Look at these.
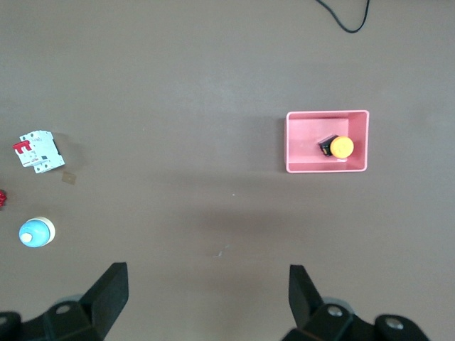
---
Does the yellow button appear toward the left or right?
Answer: Right.
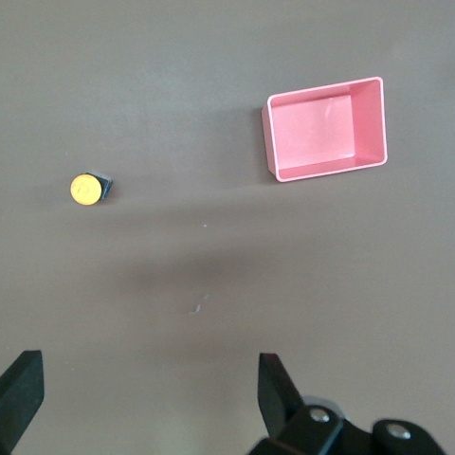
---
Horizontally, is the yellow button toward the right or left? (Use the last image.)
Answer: Left.
